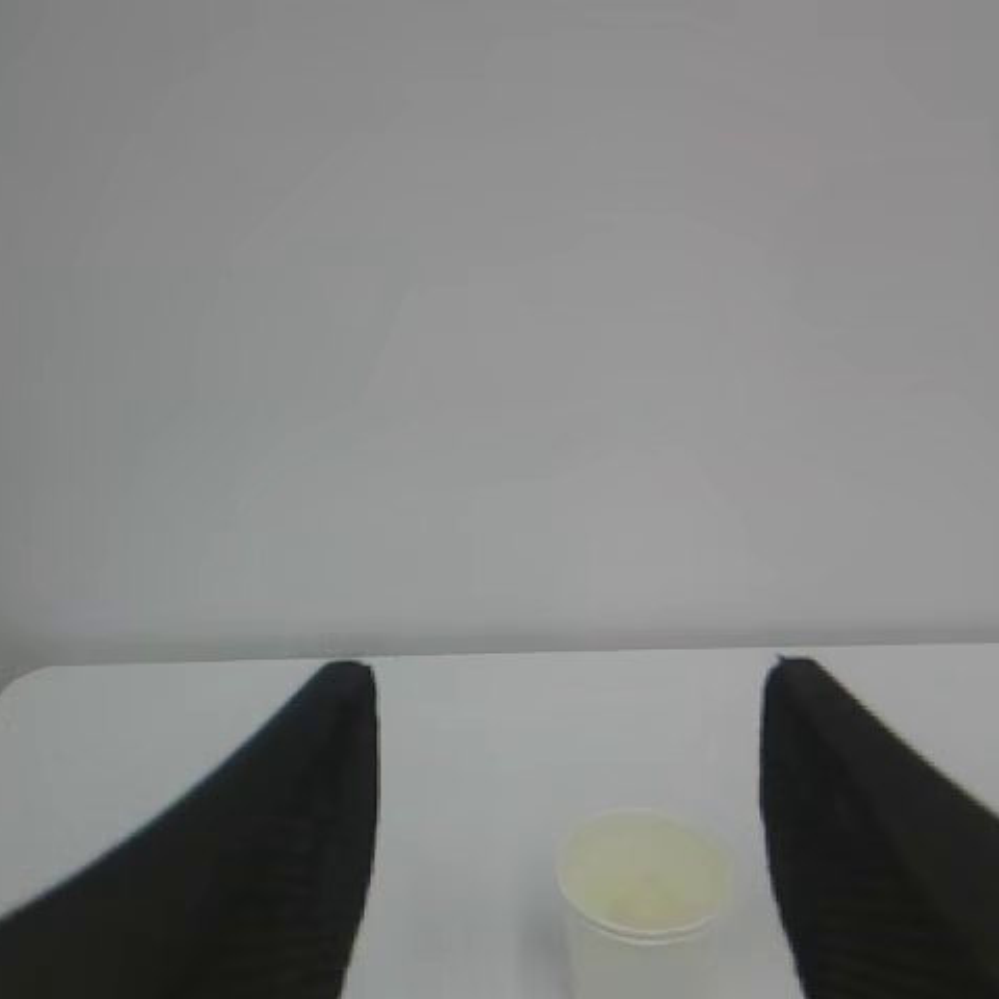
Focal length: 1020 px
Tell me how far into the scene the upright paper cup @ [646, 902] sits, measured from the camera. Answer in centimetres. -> ~47.2 cm
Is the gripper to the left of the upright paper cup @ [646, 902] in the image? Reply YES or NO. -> YES
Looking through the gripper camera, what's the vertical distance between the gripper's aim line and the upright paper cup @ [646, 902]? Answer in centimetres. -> Down: 28.4 cm
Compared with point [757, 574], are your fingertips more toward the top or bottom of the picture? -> Bottom
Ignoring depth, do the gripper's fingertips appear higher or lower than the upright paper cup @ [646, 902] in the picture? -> Higher
